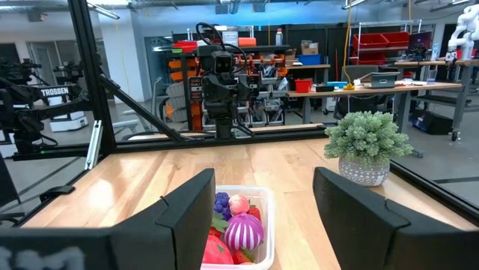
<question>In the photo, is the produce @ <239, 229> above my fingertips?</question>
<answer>No</answer>
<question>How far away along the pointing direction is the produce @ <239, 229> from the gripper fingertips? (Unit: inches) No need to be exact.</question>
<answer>Roughly 6 inches</answer>
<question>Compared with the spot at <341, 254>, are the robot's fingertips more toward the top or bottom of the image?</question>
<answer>Top</answer>
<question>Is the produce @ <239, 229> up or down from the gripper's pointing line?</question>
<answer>Down</answer>
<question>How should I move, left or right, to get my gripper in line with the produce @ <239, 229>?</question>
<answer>Left</answer>
